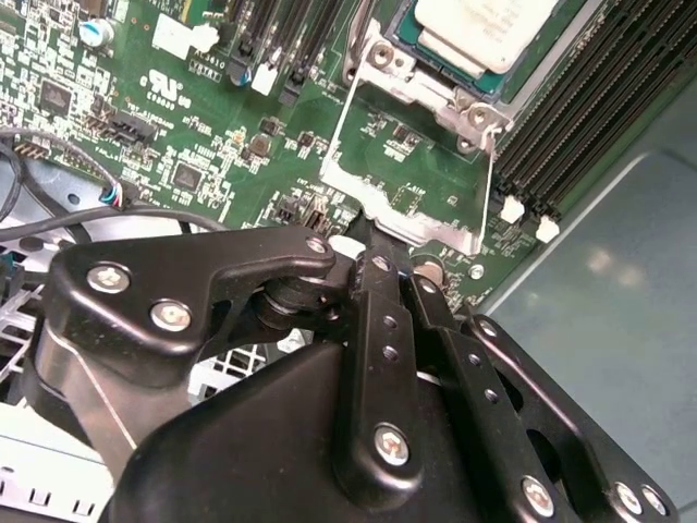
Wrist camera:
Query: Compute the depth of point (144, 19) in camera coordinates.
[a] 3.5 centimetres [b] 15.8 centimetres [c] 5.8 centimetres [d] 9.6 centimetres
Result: b
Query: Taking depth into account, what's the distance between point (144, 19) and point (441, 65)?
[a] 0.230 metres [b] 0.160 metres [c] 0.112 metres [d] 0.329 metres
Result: c
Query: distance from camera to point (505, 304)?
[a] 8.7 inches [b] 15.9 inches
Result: a
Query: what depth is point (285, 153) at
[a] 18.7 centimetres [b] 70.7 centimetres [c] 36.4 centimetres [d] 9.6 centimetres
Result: a
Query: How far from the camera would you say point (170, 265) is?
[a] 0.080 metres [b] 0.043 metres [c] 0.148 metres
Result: a
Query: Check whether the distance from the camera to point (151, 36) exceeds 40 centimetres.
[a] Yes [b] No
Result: b
